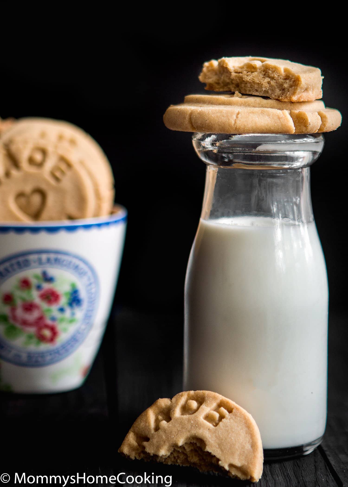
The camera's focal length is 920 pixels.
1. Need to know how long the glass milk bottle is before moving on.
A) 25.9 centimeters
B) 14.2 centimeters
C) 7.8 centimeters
B
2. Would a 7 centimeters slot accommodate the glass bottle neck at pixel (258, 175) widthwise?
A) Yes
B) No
A
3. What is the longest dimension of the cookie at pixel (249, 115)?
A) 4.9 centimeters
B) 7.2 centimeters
B
